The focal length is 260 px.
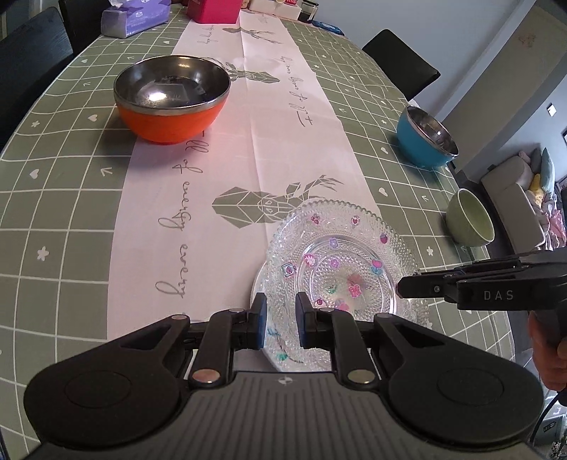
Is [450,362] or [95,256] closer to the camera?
[450,362]

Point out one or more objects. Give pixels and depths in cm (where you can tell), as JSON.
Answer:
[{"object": "green checked tablecloth", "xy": [60, 197], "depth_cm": 19.3}, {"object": "pale runner", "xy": [226, 170], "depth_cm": 27.9}, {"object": "tissue pack", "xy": [132, 15]}, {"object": "orange bowl", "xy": [172, 99], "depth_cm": 25.3}]

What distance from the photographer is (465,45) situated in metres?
0.887

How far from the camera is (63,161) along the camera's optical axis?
0.210 meters

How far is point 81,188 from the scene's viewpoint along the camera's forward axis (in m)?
0.207

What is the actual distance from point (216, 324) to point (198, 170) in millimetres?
215

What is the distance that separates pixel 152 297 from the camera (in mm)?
190

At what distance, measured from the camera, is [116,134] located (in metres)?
0.253

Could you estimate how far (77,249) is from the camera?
181 millimetres

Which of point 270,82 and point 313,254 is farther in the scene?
point 270,82

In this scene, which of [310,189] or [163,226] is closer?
[163,226]

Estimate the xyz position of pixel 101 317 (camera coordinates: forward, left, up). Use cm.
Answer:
(16.6, 14.4, -6.4)

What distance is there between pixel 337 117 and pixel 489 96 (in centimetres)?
256.9

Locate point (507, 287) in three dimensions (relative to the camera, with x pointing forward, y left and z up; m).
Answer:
(0.111, -0.130, -0.030)

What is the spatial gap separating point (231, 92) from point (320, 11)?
0.866 meters

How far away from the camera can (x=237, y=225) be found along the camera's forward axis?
0.249 meters

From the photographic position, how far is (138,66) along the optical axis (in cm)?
22.3

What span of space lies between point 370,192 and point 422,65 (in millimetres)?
600
